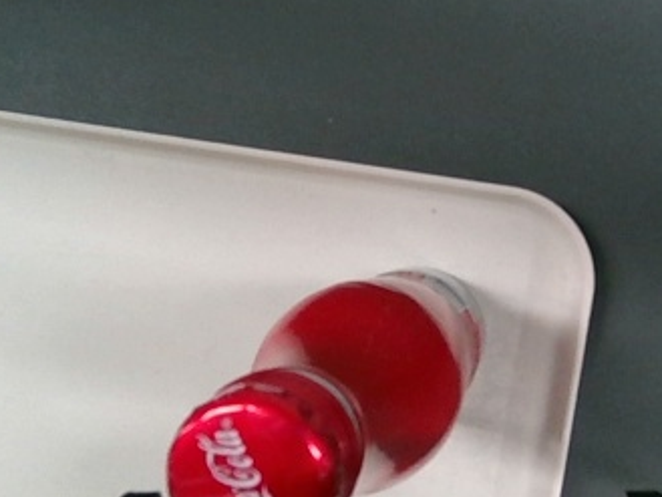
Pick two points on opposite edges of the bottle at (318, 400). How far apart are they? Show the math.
Real span ≈ 4.3 cm
Edges: (262, 344), (397, 480)
Apparent span = √((397 − 262)² + (480 − 344)²) = 192 px
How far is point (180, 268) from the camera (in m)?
0.311
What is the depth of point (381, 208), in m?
0.304
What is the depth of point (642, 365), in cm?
29.6
